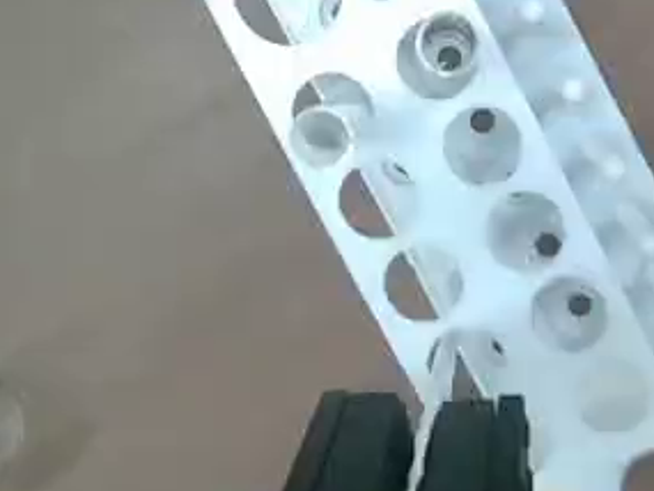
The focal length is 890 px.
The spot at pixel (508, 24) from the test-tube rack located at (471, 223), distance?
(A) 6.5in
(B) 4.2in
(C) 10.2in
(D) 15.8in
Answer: (B)
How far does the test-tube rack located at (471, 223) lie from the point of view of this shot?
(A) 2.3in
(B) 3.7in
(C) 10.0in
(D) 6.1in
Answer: (C)
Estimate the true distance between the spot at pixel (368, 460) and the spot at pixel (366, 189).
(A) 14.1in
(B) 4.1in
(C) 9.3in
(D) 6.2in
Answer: (D)
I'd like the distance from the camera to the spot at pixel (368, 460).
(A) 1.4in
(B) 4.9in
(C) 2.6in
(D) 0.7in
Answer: (B)
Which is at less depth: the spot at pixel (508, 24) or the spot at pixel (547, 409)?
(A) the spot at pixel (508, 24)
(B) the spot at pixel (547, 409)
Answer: (B)
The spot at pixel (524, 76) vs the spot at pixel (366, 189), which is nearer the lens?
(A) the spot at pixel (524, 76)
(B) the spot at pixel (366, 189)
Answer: (B)
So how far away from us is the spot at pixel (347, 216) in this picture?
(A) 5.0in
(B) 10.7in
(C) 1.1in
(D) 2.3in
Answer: (B)
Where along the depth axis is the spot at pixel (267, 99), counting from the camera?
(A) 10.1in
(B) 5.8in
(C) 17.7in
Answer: (A)
